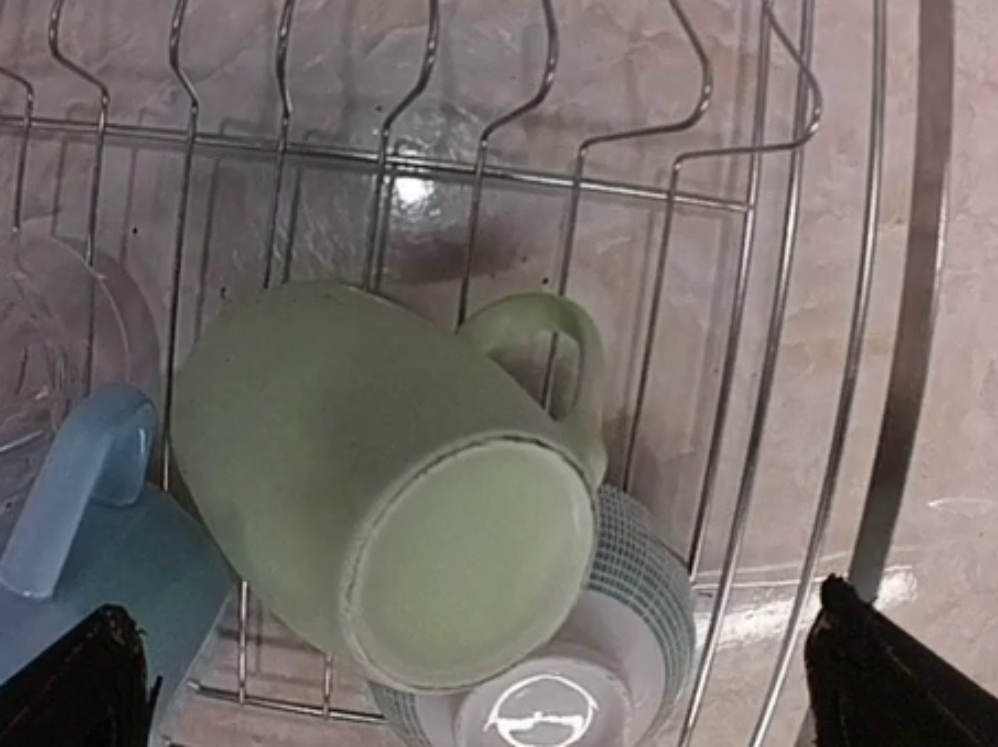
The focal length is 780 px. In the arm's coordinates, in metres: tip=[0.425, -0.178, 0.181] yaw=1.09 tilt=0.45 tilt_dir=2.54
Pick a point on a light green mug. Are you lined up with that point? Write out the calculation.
Light green mug: pixel (388, 485)
Going straight down, the gripper lands at: (460, 545)
Gap right in the picture ≈ -0.012 m
Gap up in the picture ≈ 0.014 m
Picture right, in the arm's axes = (cos(yaw), sin(yaw)) = (cos(1.09), sin(1.09)) = (0.462, 0.887)
Picture up, in the arm's axes = (-sin(yaw), cos(yaw)) = (-0.887, 0.462)
Move = gap right · picture right + gap up · picture up = -0.012 · (0.462, 0.887) + 0.014 · (-0.887, 0.462) = (-0.018, -0.004) m
Goal = tip + move = (0.425, -0.178) + (-0.018, -0.004) = (0.407, -0.182) m
Length of the move = √((-0.018)² + (-0.004)²) = 0.018 m
Lined up (within 0.02 m)? 0.018 < 0.02, so yes
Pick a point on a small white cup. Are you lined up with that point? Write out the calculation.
Small white cup: pixel (573, 695)
Going straight down, the gripper lands at: (460, 545)
Gap right in the picture ≈ 0.030 m
Gap up in the picture ≈ -0.061 m
Picture right, in the arm's axes = (cos(yaw), sin(yaw)) = (cos(1.09), sin(1.09)) = (0.462, 0.887)
Picture up, in the arm's axes = (-sin(yaw), cos(yaw)) = (-0.887, 0.462)
Move = gap right · picture right + gap up · picture up = 0.030 · (0.462, 0.887) + (-0.061) · (-0.887, 0.462) = (0.068, -0.002) m
Goal = tip + move = (0.425, -0.178) + (0.068, -0.002) = (0.493, -0.180) m
Length of the move = √(0.068² + (-0.002)²) = 0.068 m
Lined up (within 0.02 m)? 0.068 ≥ 0.02, so no
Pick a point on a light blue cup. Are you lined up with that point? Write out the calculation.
Light blue cup: pixel (45, 585)
Going straight down, the gripper lands at: (460, 545)
Gap right in the picture ≈ -0.096 m
Gap up in the picture ≈ -0.021 m
Picture right, in the arm's axes = (cos(yaw), sin(yaw)) = (cos(1.09), sin(1.09)) = (0.462, 0.887)
Picture up, in the arm's axes = (-sin(yaw), cos(yaw)) = (-0.887, 0.462)
Move = gap right · picture right + gap up · picture up = -0.096 · (0.462, 0.887) + (-0.021) · (-0.887, 0.462) = (-0.026, -0.095) m
Goal = tip + move = (0.425, -0.178) + (-0.026, -0.095) = (0.399, -0.273) m
Length of the move = √((-0.026)² + (-0.095)²) = 0.098 m
Lined up (within 0.02 m)? 0.098 ≥ 0.02, so no
